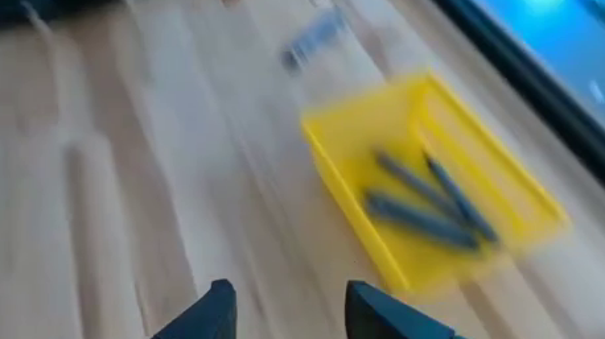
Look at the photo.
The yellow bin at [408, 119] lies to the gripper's right.
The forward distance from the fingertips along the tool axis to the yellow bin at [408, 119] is 26.5 centimetres.
